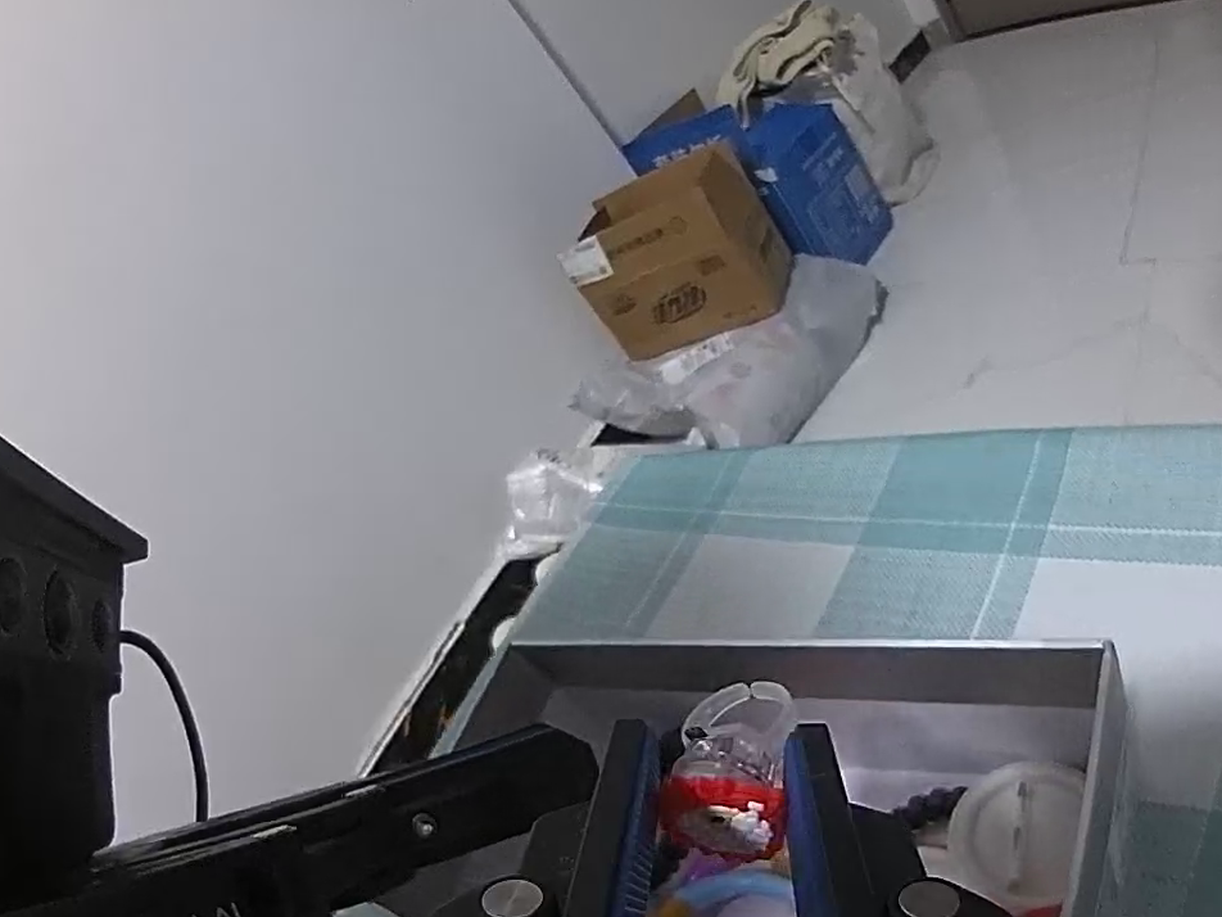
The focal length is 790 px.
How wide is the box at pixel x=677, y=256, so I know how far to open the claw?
29.1 cm wide.
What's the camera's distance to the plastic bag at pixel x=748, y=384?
Depth: 102.7 cm.
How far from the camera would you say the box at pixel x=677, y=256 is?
Approximately 103.8 cm.
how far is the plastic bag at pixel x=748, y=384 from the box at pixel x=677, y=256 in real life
Roughly 21.0 cm in a straight line.
